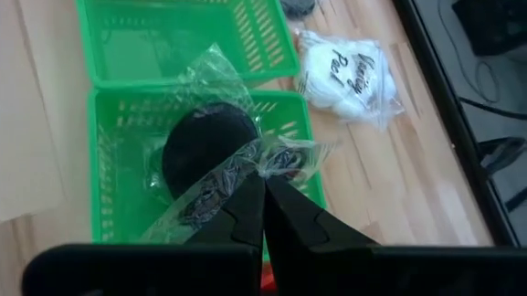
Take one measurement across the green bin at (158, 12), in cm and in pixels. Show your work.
Real size ≈ 15.1 cm
Opposite edges: (80, 27), (286, 24)
Apparent size = √((286 - 80)² + (27 - 24)²) = 206 px
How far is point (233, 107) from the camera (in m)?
0.199
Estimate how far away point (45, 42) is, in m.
0.216
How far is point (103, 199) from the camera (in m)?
0.169
